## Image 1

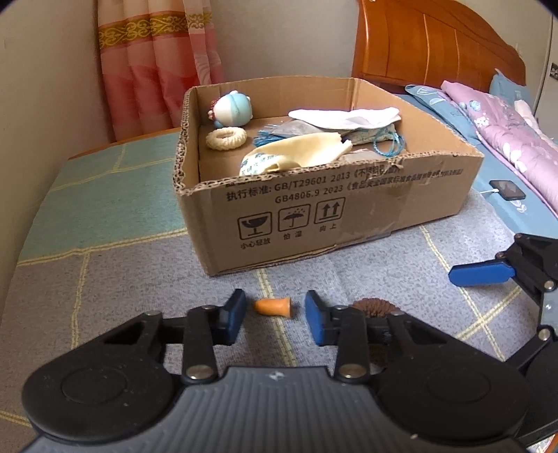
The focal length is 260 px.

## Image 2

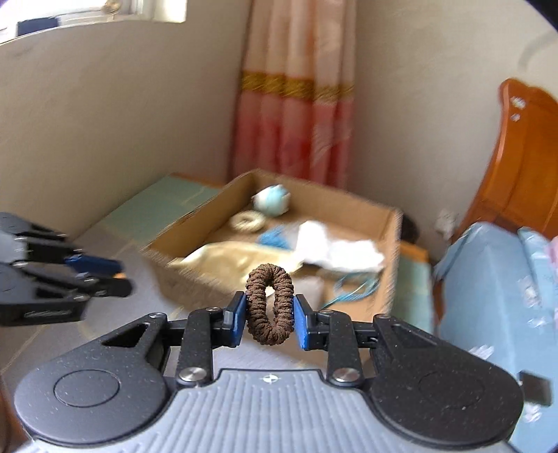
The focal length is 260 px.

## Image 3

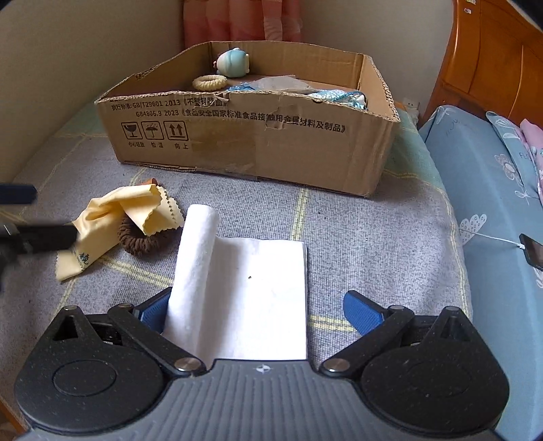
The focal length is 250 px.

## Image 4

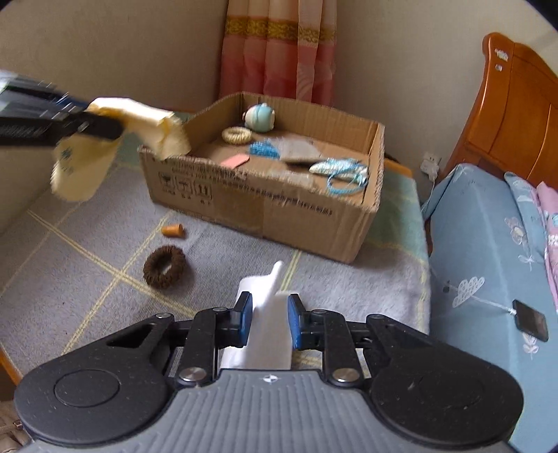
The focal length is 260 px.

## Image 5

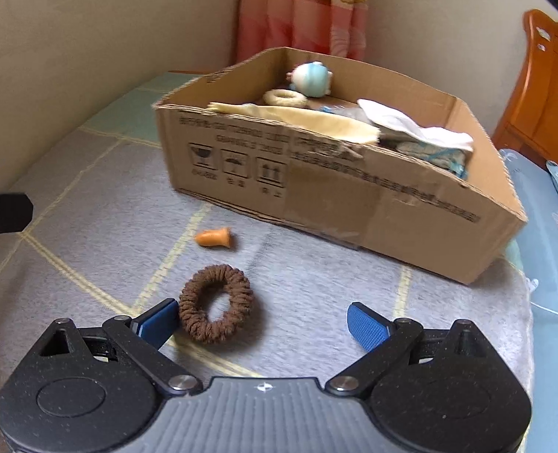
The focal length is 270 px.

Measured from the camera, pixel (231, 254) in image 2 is 31.2 centimetres away.
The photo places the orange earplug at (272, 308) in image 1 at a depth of 15.7 centimetres.
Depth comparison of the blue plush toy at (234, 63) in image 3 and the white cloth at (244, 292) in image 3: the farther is the blue plush toy.
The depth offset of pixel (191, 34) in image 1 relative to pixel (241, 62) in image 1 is -40.6 centimetres.
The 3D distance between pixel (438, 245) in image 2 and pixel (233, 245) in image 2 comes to 118.8 centimetres.
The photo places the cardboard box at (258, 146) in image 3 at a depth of 18.1 centimetres.
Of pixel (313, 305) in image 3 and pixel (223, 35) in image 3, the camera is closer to pixel (313, 305) in image 3.
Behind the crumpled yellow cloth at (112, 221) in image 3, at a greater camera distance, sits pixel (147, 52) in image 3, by 30.2 centimetres.
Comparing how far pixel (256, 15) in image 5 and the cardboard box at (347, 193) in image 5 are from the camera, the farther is pixel (256, 15) in image 5.
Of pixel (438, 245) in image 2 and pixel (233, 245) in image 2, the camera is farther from pixel (438, 245) in image 2.
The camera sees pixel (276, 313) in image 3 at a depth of 14.3 centimetres.
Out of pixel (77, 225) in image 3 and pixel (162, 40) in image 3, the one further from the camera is pixel (162, 40) in image 3.
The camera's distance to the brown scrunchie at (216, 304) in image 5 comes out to 15.2 centimetres.
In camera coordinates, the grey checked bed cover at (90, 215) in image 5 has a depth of 18.9 centimetres.
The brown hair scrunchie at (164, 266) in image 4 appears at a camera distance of 24.0 centimetres.
